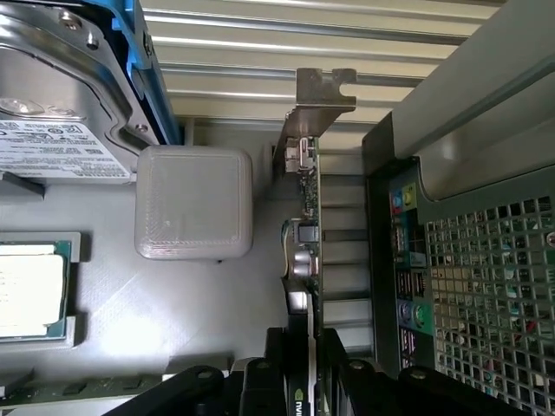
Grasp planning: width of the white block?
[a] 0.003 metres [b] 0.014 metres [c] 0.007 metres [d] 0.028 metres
d
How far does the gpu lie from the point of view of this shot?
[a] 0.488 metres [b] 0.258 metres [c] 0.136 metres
c
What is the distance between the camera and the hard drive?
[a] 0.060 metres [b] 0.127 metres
b
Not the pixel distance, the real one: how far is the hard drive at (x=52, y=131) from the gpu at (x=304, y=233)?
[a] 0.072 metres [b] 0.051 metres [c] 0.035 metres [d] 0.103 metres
d
